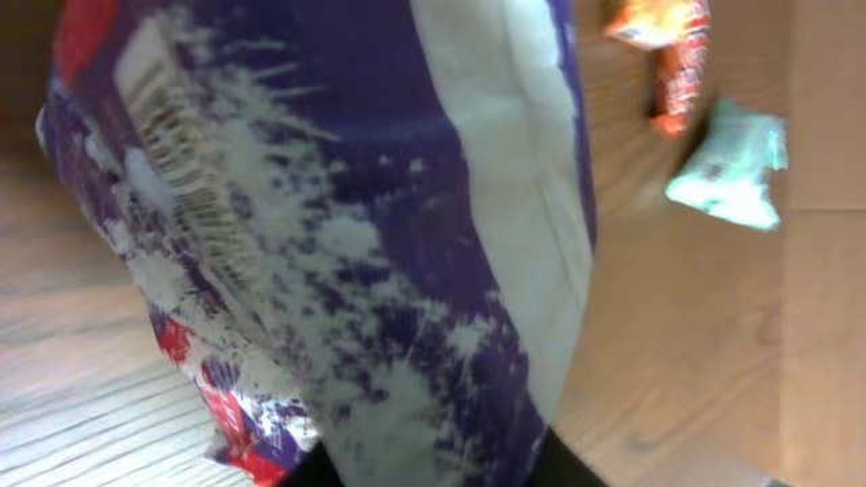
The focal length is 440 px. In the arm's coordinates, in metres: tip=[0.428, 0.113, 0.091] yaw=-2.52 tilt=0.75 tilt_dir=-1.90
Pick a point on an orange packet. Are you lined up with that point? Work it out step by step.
Orange packet: pixel (681, 56)
Going straight down, the gripper lands at: (277, 322)
Error right in the image ≈ 0.288 m
Error up in the image ≈ 0.168 m
Image right, in the arm's axes = (cos(yaw), sin(yaw)) = (cos(-2.52), sin(-2.52)) = (-0.813, -0.582)
Image up, in the arm's axes = (-sin(yaw), cos(yaw)) = (0.582, -0.813)
Move = error right * image right + error up * image up = 0.288 * (-0.813, -0.582) + 0.168 * (0.582, -0.813) = (-0.136, -0.304) m
Goal = tip + move = (0.428, 0.113) + (-0.136, -0.304) = (0.292, -0.191) m
Distance to move = sqrt((-0.136)^2 + (-0.304)^2) = 0.333 m
Lined up (within 0.02 m)? 0.333 >= 0.02, so no
